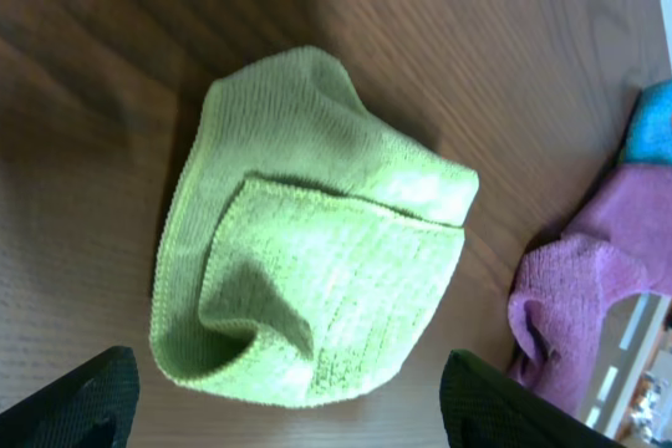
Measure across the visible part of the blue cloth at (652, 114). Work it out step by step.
Actual size ≈ 8.7 cm
Opposite edges: (652, 86), (652, 163)
Size in pixels = 163 − 86 = 77 px
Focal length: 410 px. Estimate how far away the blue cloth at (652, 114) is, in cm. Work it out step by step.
Depth = focal length × actual size ÷ size in pixels = 410 × 8.7 ÷ 77 = 46.3 cm
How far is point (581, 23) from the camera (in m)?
0.324
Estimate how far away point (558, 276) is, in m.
0.359
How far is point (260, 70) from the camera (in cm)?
12.9
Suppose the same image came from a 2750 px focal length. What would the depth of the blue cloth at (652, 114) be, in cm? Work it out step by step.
Depth = focal length × actual size ÷ size in pixels = 2750 × 8.7 ÷ 77 = 310.7 cm
